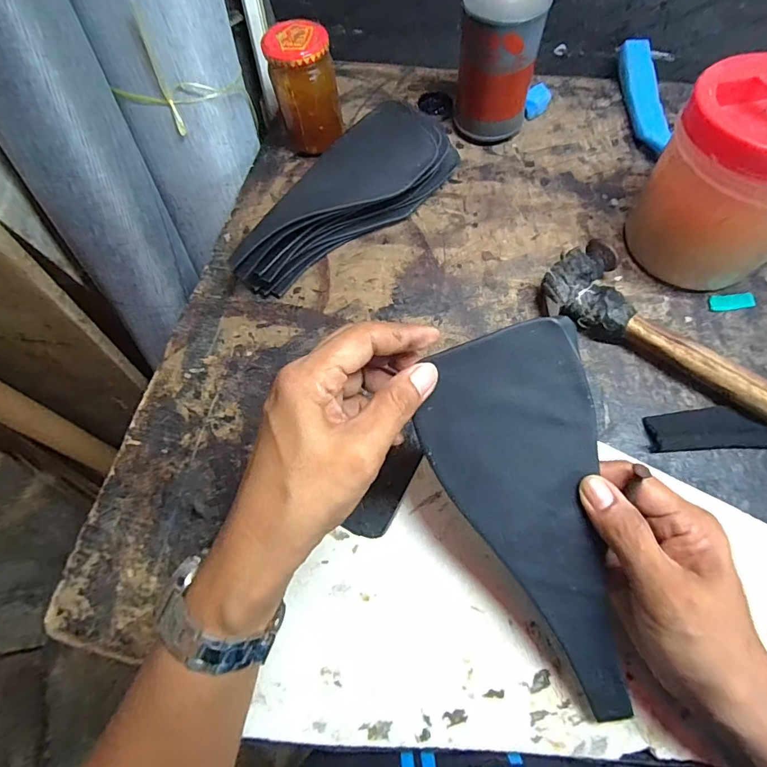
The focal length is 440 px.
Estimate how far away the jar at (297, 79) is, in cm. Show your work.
Endpoints: (290, 20), (320, 155)
Physical size ≈ 13.6 cm
Size in the image = √((320 - 290)² + (155 - 20)²) = 138 px
Depth = focal length × physical size / size in the image = 440 × 13.6 / 138 = 43.4 cm
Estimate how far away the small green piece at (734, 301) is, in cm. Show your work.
Endpoints: (708, 304), (755, 300)
Physical size ≈ 4.0 cm
Size in the image = √((755 - 708)² + (304 - 300)²) = 47 px
Depth = focal length × physical size / size in the image = 440 × 4.0 / 47 = 37.4 cm
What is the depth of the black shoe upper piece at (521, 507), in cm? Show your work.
Endpoints: (503, 327), (600, 722)
Physical size ≈ 21.2 cm
Size in the image = √((600 - 503)² + (722 - 327)²) = 407 px
Depth = focal length × physical size / size in the image = 440 × 21.2 / 407 = 22.9 cm
